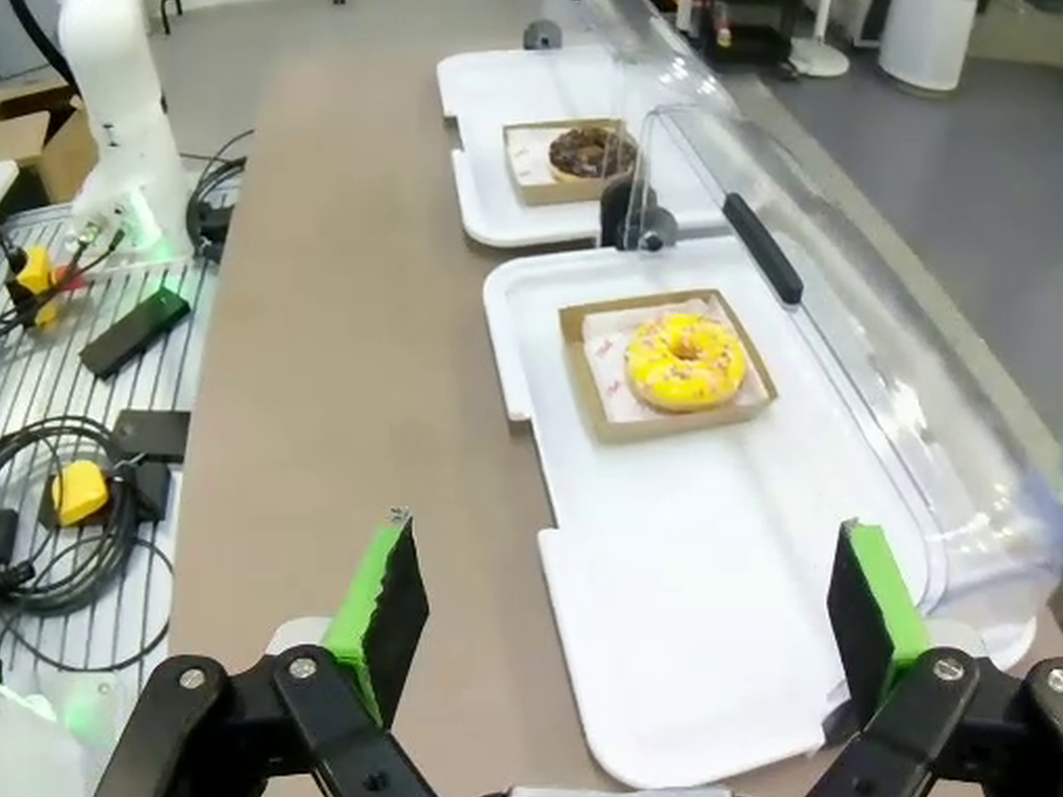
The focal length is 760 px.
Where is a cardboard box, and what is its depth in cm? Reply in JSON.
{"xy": [664, 425], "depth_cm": 54.6}
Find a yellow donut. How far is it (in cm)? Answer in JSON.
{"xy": [683, 358], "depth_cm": 59.7}
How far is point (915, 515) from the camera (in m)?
0.316
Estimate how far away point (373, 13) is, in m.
3.487
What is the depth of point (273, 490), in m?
0.514
